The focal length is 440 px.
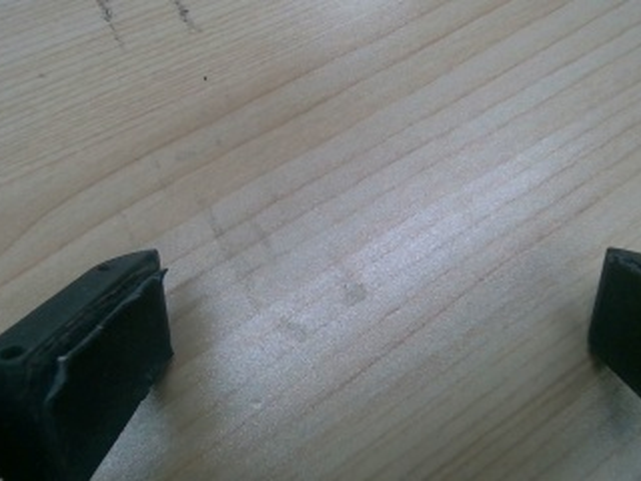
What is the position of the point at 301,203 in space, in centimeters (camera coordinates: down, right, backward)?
(-0.9, -0.5, -10.9)

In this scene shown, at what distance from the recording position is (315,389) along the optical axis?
0.306ft

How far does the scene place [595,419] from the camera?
0.09m

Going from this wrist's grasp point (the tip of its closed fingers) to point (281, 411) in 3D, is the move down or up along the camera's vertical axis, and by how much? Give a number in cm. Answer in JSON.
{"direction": "down", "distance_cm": 3.0}

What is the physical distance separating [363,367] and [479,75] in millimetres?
88

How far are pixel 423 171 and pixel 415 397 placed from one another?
5.5cm

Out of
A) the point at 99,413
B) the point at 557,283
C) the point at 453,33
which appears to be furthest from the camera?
the point at 453,33

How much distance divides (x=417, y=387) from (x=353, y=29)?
4.06 inches

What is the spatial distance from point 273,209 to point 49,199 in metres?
0.06

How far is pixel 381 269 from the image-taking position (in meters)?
0.10

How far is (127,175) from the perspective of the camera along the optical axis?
11.4 cm

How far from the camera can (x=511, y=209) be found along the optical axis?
0.11 meters

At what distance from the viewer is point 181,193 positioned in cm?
11.1

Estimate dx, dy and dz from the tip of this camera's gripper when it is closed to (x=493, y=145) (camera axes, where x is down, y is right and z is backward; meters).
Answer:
(-0.032, 0.033, -0.002)

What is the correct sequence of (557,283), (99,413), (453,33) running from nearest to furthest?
(99,413) < (557,283) < (453,33)

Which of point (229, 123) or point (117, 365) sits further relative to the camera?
point (229, 123)

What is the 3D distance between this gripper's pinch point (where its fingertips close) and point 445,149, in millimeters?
36

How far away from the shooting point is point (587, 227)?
0.10 meters

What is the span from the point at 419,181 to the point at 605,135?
53 millimetres

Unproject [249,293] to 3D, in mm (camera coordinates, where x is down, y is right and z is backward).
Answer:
(12, -16, -101)

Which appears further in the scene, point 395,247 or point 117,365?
point 395,247

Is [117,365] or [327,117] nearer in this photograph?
[117,365]

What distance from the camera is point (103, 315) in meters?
0.07

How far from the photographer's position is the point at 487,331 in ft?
0.32

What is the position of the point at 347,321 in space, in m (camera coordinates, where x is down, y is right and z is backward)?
(0.018, 0.006, -0.098)

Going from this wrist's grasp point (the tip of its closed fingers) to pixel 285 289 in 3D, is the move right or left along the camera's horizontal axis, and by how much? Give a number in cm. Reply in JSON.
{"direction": "left", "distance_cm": 2.2}

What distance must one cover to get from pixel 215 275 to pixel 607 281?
82 mm
